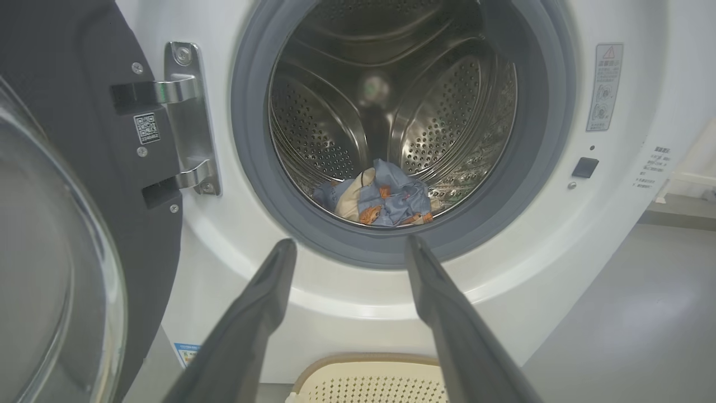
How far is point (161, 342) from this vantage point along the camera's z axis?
0.368 metres

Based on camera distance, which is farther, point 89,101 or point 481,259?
point 481,259

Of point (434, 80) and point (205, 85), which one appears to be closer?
point (205, 85)

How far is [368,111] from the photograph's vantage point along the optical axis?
541mm

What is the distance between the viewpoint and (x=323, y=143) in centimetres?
59.3

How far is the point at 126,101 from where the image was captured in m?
0.175

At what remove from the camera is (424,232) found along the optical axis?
13.69 inches

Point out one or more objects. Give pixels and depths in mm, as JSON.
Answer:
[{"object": "washing machine door", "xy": [67, 56], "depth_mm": 133}]

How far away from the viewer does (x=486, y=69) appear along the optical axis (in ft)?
1.640

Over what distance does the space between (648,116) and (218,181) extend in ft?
1.349

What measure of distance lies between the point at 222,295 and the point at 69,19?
0.286 m

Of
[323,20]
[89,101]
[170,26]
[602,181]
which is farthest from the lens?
[323,20]

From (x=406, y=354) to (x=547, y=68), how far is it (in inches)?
15.87

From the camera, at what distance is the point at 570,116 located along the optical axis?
254mm

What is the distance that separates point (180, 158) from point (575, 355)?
805 mm

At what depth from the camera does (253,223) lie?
11.66 inches

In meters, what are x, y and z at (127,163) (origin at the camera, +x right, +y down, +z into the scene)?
(-0.151, -0.022, 0.177)

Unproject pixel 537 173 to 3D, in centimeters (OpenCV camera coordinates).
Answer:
(18.9, -2.3, 28.0)
